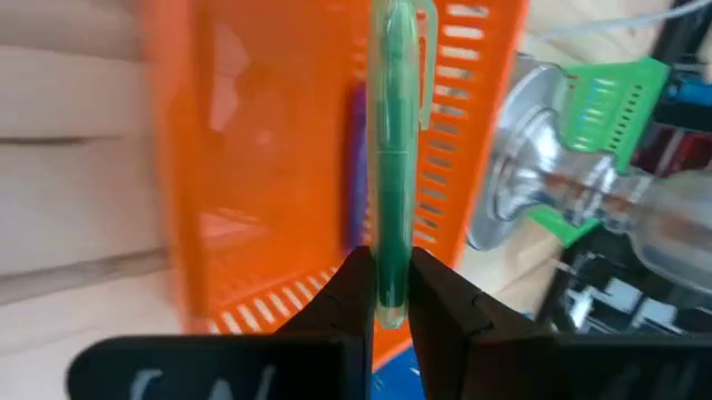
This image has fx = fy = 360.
The estimated depth of point (453, 135) from the camera is 0.14 meters.
When point (37, 48) and point (258, 187) are compared by distance to the camera, the closer is point (37, 48).
Between point (205, 191) and point (80, 127), the one closer to the camera is point (80, 127).
The depth of point (429, 146) is 0.15 meters.
Seen from the camera, point (0, 185) lies at a depth of 0.09 meters.
